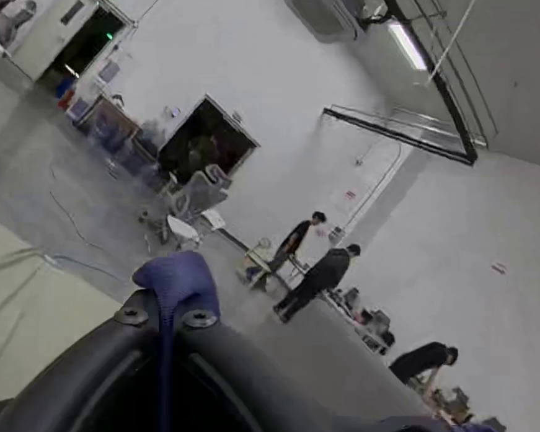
Operator: How far into the scene is the spot at pixel [454, 266], counting from the camera in cm? Roughly is fine.
Robot: That's 662 cm.
Operator: Report the point-to-point distance between the spot at pixel [113, 233] and the spot at pixel [70, 175]. In cm, please. Roughly is fine.
Robot: ~92 cm
Operator: Estimate, in the real 3D scene, the distance from the spot at pixel [108, 35] to the spot at pixel [57, 193]. In cm, please. Roughly is fine.
Robot: About 426 cm, straight-line.
Operator: Need depth of the spot at pixel [108, 35] from the camera. In cm, please. Roughly is fine.
Robot: Estimated at 545 cm.
Operator: Is the spot at pixel [39, 34] farther from the camera than the spot at pixel [70, 175], or is it the other way around?
Robot: The spot at pixel [39, 34].
Operator: Could you check if the spot at pixel [113, 233] is closer to the camera than 200 cm? Write 1 for yes and 0 for no.
Robot: 0
